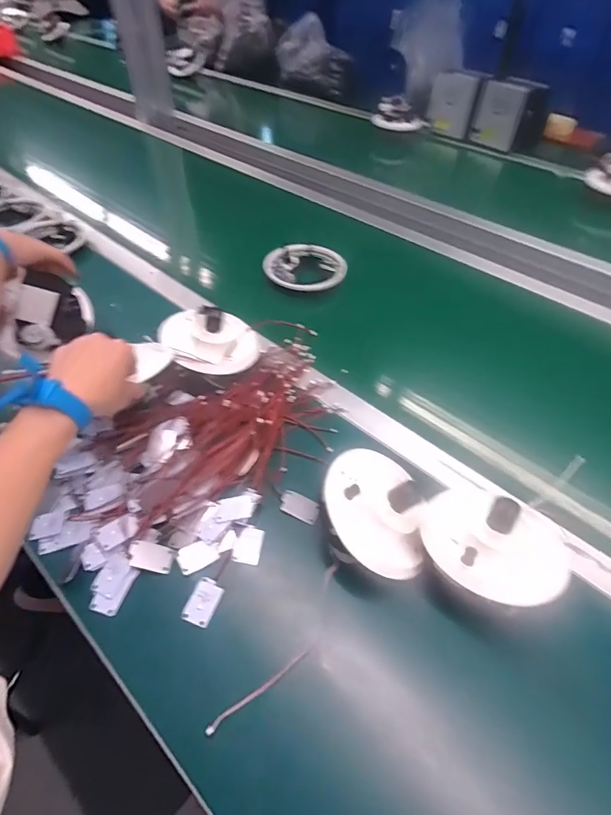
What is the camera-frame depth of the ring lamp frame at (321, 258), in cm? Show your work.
Edges: (261, 268), (347, 268)
Real span across the view ≈ 15.0 cm
Span in the image = 347 − 261 = 86 px
Focal length ≈ 440 px
Distance from the camera = focal length × real span / span in the image = 440 × 15.0 / 86 = 76.7 cm
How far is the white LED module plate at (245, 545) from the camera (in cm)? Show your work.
Edges: (251, 525), (243, 564)
Real span across the view ≈ 4.0 cm
Span in the image = √((251 − 243)² + (564 − 525)²) = 40 px
Distance from the camera = focal length × real span / span in the image = 440 × 4.0 / 40 = 44.0 cm
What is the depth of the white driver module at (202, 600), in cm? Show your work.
Edges: (213, 580), (190, 624)
Real span across the view ≈ 4.5 cm
Span in the image = √((213 − 190)² + (624 − 580)²) = 50 px
Distance from the camera = focal length × real span / span in the image = 440 × 4.5 / 50 = 39.6 cm
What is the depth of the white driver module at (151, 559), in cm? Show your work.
Edges: (128, 551), (173, 562)
Real span across the view ≈ 4.5 cm
Span in the image = √((173 − 128)² + (562 − 551)²) = 46 px
Distance from the camera = focal length × real span / span in the image = 440 × 4.5 / 46 = 43.0 cm
